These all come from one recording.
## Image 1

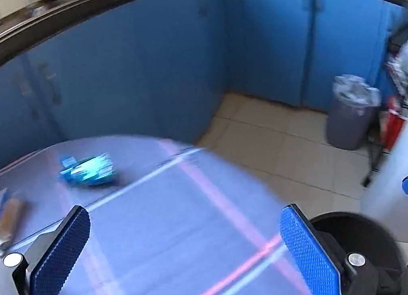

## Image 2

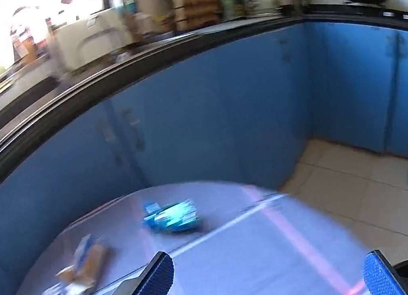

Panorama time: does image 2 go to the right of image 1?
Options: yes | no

no

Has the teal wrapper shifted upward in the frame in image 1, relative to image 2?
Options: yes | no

yes

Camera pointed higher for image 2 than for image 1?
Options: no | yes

yes

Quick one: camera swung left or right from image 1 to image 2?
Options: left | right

left

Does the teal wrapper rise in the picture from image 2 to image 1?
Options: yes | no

yes

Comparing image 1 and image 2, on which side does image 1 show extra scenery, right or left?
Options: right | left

right

